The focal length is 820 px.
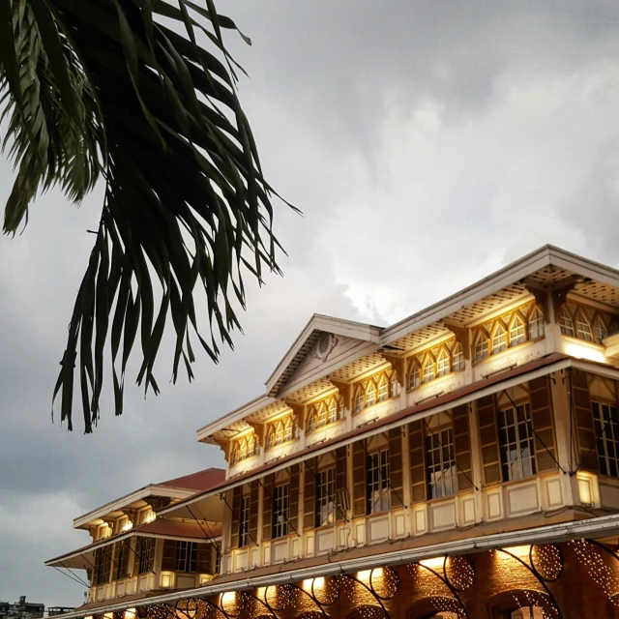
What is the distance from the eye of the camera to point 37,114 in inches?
130

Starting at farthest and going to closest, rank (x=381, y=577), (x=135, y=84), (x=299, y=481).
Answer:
1. (x=299, y=481)
2. (x=381, y=577)
3. (x=135, y=84)

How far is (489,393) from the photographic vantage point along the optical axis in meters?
13.4

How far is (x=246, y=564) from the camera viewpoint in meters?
21.2

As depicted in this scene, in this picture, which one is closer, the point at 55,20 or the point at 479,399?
the point at 55,20

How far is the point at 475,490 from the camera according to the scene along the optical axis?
14.5 m

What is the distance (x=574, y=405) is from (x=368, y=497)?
5690mm

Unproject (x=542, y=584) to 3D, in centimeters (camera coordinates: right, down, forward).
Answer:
(349, 412, 1235)

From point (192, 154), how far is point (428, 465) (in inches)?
538

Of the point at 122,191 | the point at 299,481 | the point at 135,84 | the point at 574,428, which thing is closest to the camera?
the point at 135,84

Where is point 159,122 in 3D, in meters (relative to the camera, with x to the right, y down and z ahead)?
(-0.54, -0.67, 2.95)

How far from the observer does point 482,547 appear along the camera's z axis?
40.4ft

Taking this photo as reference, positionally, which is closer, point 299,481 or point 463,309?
point 463,309

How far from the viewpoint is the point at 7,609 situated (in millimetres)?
53250

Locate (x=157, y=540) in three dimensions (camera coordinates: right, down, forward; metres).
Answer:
(-5.12, 7.76, 27.72)

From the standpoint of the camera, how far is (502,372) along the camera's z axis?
14625mm

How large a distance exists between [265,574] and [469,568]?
22.7 feet

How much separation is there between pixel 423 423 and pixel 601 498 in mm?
4225

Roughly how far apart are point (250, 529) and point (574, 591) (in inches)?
440

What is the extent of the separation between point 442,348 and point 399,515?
11.2ft

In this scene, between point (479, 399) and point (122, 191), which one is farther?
point (479, 399)

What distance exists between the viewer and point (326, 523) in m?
18.6

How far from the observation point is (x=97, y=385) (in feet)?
10.5
